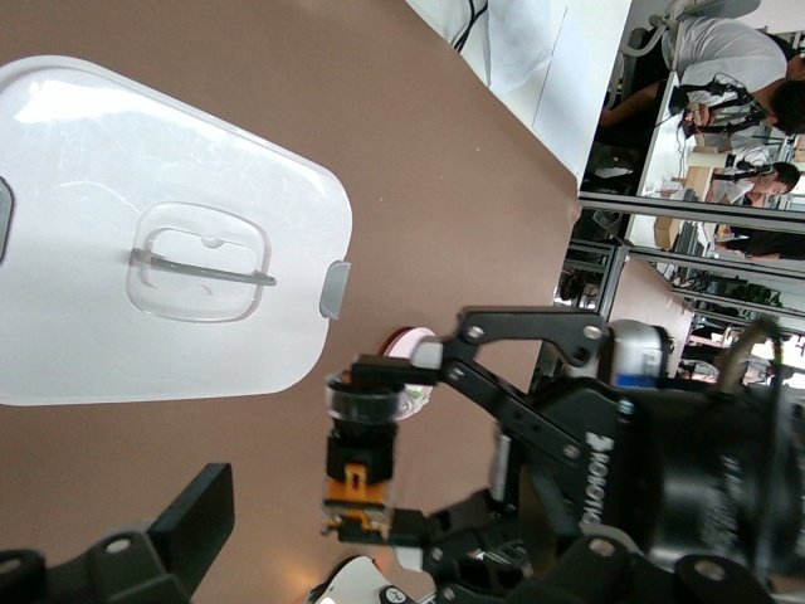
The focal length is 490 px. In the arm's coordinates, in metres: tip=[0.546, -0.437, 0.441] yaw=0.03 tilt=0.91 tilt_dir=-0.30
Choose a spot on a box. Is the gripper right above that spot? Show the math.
Box: pixel (76, 315)
Spot straight below the gripper: (69, 312)
Gap right in the picture ≈ 0.003 m
Gap up in the picture ≈ -0.003 m
Picture right, in the arm's axes = (cos(yaw), sin(yaw)) = (cos(0.03), sin(0.03)) = (1.000, 0.030)
Picture up, in the arm's axes = (-sin(yaw), cos(yaw)) = (-0.030, 1.000)
Move = gap right × picture right + gap up × picture up = 0.003 × (1.000, 0.030) + (-0.003) × (-0.030, 1.000) = (0.003, -0.003) m
New position = tip + move = (0.546, -0.437) + (0.003, -0.003) = (0.549, -0.440) m
Distance to move = √(0.003² + (-0.003)²) = 0.004 m
Lined up (within 0.02 m)? 0.004 < 0.02, so yes
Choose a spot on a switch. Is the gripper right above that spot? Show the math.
Switch: pixel (361, 459)
Spot straight below the gripper: (69, 312)
Gap right in the picture ≈ 0.022 m
Gap up in the picture ≈ -0.014 m
Picture right, in the arm's axes = (cos(yaw), sin(yaw)) = (cos(0.03), sin(0.03)) = (1.000, 0.030)
Picture up, in the arm's axes = (-sin(yaw), cos(yaw)) = (-0.030, 1.000)
Move = gap right × picture right + gap up × picture up = 0.022 × (1.000, 0.030) + (-0.014) × (-0.030, 1.000) = (0.022, -0.013) m
New position = tip + move = (0.546, -0.437) + (0.022, -0.013) = (0.568, -0.450) m
Distance to move = √(0.022² + (-0.013)²) = 0.026 m
Lined up (within 0.02 m)? 0.026 ≥ 0.02, so no
